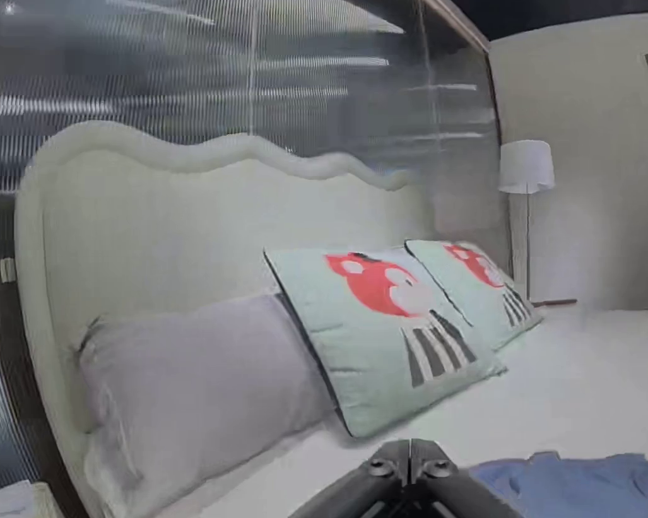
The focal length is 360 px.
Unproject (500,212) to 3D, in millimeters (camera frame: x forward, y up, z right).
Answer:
(2525, 383, 1338)

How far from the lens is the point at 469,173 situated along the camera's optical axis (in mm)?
2176

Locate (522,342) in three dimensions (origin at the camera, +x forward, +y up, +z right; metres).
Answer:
(0.849, -0.224, 0.533)

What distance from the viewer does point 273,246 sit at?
0.981 metres

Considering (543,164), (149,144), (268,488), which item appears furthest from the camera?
(543,164)

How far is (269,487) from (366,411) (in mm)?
183

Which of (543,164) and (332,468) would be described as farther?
(543,164)

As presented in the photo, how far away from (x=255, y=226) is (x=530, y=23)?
320.2 cm

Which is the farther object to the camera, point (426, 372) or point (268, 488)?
point (426, 372)

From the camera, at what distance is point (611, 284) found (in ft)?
6.898

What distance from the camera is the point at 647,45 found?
173.7 cm

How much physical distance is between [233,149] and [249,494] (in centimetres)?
82.0

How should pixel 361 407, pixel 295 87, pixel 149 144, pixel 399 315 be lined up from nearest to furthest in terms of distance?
pixel 361 407, pixel 399 315, pixel 149 144, pixel 295 87

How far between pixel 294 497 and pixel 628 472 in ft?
1.287

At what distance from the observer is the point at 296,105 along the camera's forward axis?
1.166 m

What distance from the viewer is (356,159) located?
4.228 feet

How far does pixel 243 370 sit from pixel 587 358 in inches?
28.51

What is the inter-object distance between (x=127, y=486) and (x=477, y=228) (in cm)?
226.7

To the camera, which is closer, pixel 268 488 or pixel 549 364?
pixel 268 488

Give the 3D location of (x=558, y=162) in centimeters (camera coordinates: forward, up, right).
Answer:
(238.9, 83.3, 181.5)

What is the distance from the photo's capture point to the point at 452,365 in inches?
23.16

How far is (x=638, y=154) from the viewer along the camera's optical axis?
192.3 cm

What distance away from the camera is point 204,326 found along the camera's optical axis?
589 millimetres
